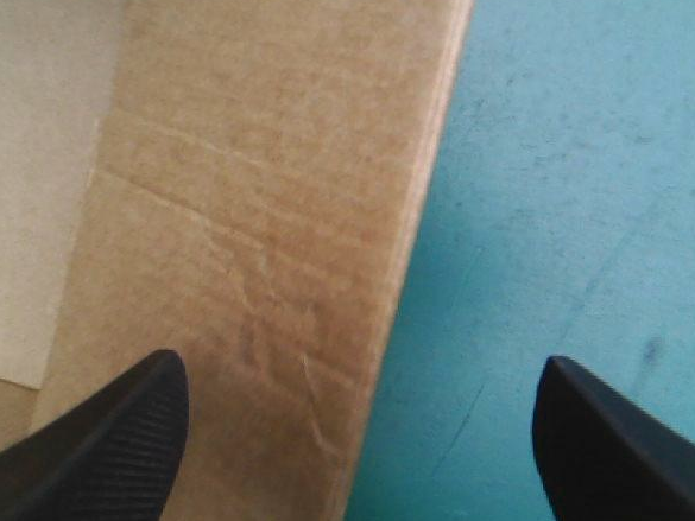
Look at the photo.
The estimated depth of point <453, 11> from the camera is 10 centimetres.
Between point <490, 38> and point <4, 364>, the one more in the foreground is point <490, 38>.
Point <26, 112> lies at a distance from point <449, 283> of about 17 centimetres.
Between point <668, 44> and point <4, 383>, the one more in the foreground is point <668, 44>.
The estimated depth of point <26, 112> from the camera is 22 centimetres.
